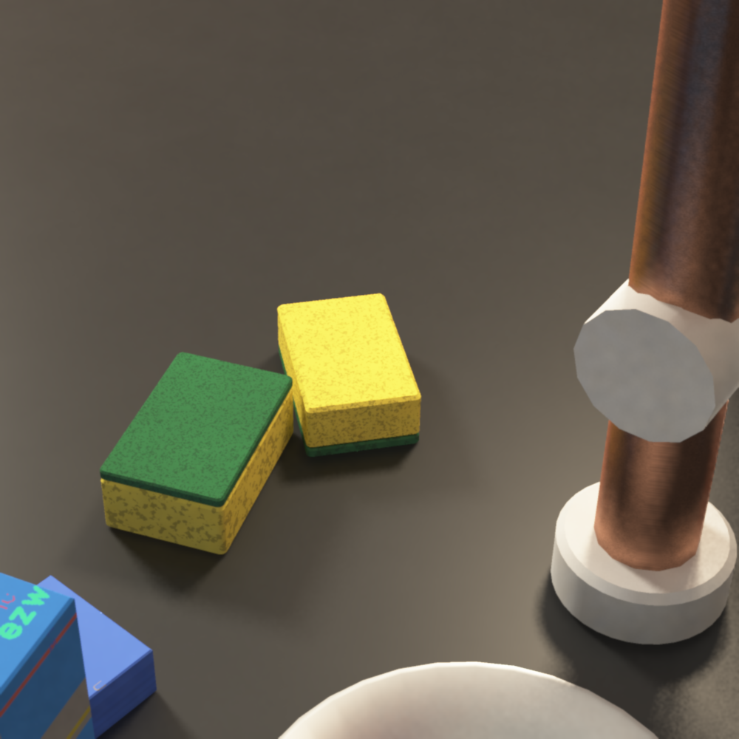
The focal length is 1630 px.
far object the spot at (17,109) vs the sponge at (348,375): The spot at (17,109)
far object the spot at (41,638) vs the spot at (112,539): The spot at (112,539)
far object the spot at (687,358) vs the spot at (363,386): The spot at (363,386)
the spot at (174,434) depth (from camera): 32.8 inches
